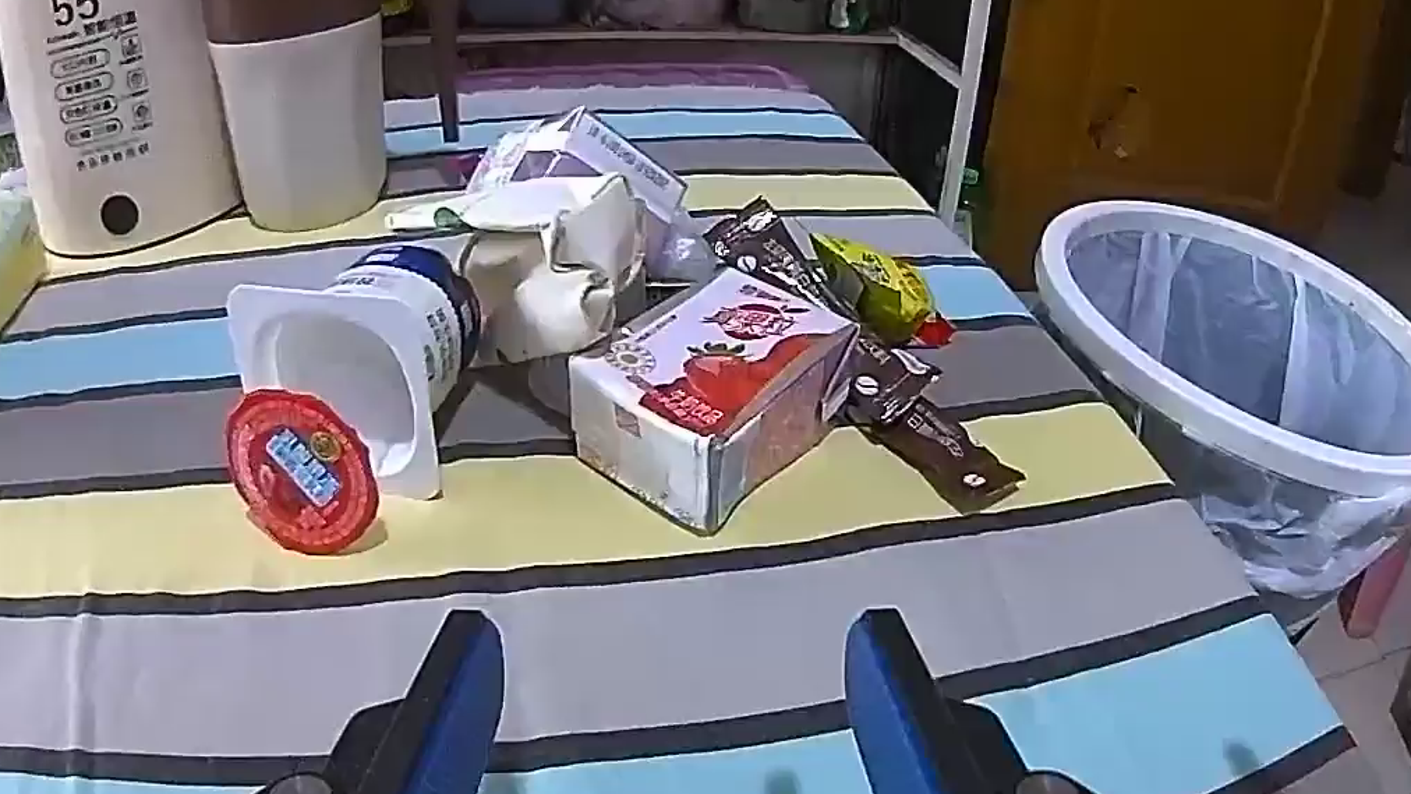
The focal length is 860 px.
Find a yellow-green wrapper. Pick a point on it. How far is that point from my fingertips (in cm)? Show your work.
Where the fingertips would meet: at (678, 627), depth ≈ 13.1 cm
Yellow-green wrapper: at (873, 282), depth ≈ 28.7 cm
Ahead = object depth − fingertip depth = 28.7 − 13.1 = 15.6 cm
Right of the fingertips ≈ 6.7 cm
Down from the fingertips ≈ -7.7 cm
Straight-line distance = √(ahead² + right² + down²) = √(15.6² + 6.7² + (-7.7)²) = 18.6 cm
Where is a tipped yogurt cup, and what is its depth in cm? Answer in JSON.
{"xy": [357, 359], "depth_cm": 22.0}
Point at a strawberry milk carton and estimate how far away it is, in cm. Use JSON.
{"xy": [713, 408], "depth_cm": 22.2}
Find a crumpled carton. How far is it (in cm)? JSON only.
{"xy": [552, 254], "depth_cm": 21.3}
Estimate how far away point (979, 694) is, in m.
0.187
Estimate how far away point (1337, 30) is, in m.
1.104
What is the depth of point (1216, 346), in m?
0.456
